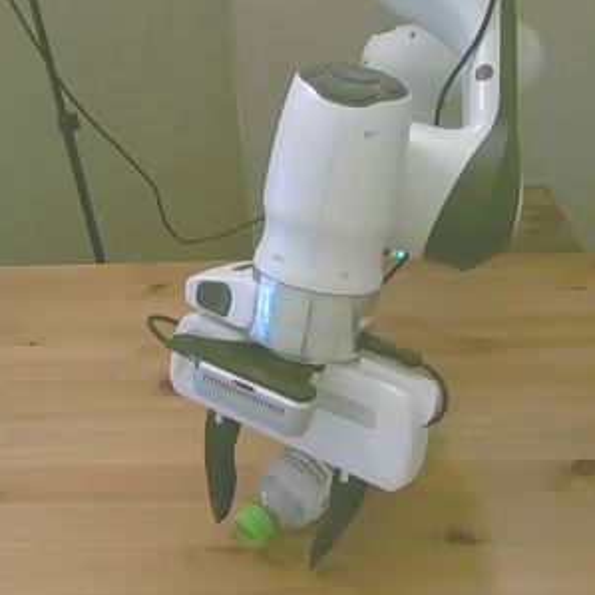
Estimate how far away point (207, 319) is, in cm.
54.5
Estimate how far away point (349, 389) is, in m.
0.510
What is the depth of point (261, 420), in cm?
55.3
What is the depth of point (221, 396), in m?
0.567
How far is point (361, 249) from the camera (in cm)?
48.1
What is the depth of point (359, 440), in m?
0.515
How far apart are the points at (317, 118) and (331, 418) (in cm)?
19.8
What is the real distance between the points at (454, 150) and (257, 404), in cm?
22.6
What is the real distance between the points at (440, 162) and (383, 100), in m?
0.094
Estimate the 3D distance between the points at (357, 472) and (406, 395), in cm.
6.9
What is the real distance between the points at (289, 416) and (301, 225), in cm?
14.4
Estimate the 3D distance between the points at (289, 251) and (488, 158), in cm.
16.2
